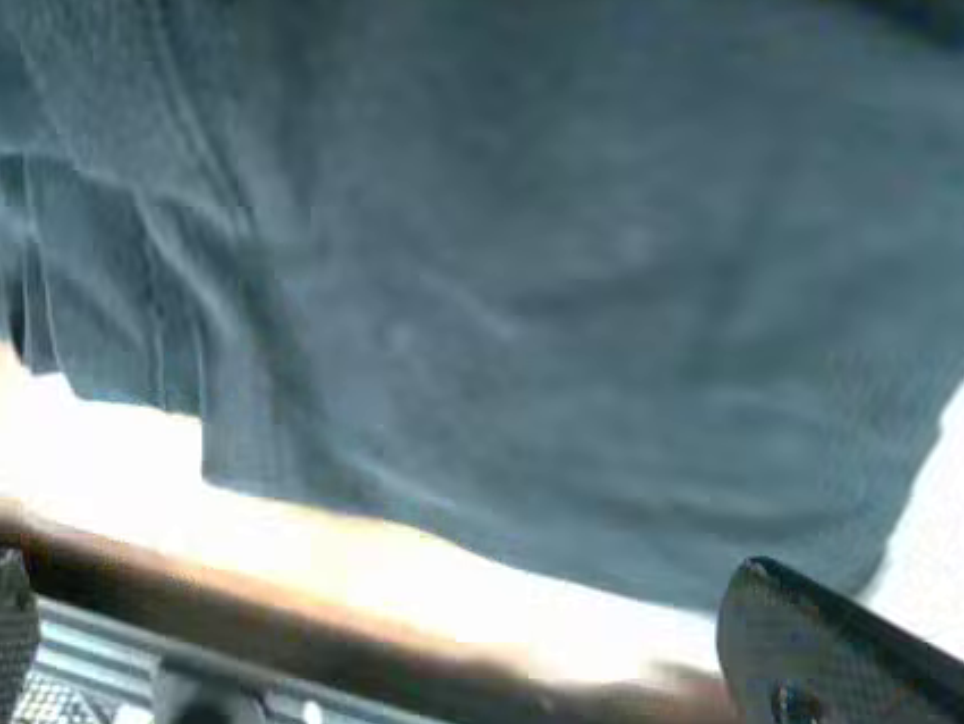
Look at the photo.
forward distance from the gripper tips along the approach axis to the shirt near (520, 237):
107 millimeters
